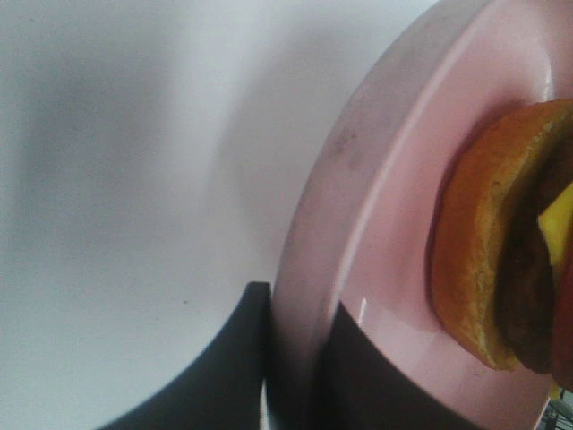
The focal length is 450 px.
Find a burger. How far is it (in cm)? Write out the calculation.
Pixel: (502, 248)
Edges: (501, 118), (501, 369)
Size in the image = 369 - 118 = 251 px
Physical size ≈ 8.1 cm
Depth = focal length × physical size / size in the image = 450 × 8.1 / 251 = 14.5 cm
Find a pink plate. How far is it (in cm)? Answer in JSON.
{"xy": [474, 60], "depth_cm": 13.4}
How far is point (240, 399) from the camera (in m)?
0.07
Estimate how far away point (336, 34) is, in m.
0.21
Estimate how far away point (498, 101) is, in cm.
14.9
